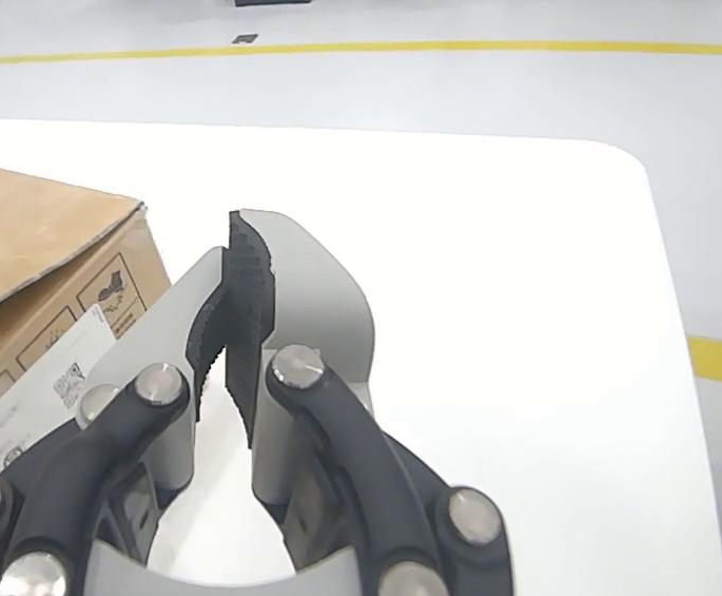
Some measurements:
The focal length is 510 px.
Q1. Is the gap between the camera and the surface at 102,75 smaller than 500 centimetres?
A1. Yes

Q2. Need depth of the surface at 555,305 from the camera. [cm] A rough figure will do.
A2. 40 centimetres

Q3. What distance is there between the surface at 295,216 and the surface at 102,75? [cm] A rough figure will do.
A3. 229 centimetres

Q4. Quick one: the surface at 278,267 nearer the lens than the surface at 196,171?
A4. Yes

Q5. Depth of the surface at 295,216 from the viewer? [cm] A rough figure will do.
A5. 48 centimetres

Q6. Estimate the camera's range to the surface at 214,8. [cm] A rough figure will do.
A6. 265 centimetres

Q7. From the camera, how far is the surface at 433,292? [cm] A rough figure will do.
A7. 41 centimetres

